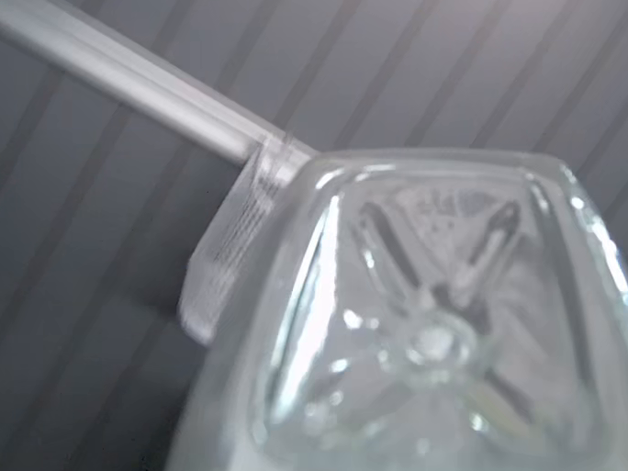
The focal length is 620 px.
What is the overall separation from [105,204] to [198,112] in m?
0.116

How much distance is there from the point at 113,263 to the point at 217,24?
0.221m

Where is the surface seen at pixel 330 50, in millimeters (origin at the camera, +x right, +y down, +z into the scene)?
(15, -149, 520)

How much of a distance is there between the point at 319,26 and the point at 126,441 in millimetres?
425

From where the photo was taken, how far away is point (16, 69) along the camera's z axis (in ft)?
1.700

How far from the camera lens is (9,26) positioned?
0.488 meters

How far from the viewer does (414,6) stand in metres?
0.506

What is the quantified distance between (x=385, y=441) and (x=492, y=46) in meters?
0.500

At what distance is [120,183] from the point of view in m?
0.565

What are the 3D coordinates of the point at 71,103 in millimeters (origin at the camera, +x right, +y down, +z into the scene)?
(-190, -103, 532)

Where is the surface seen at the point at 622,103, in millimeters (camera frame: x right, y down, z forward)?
(303, -119, 556)

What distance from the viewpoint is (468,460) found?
8.1 centimetres

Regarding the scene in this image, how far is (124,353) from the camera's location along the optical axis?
64.1 centimetres

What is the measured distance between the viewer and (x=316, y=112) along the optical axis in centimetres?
54.5

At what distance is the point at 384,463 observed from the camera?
0.081m

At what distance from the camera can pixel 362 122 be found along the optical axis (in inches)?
21.67

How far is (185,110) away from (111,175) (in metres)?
0.087

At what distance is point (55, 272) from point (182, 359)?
0.450 feet
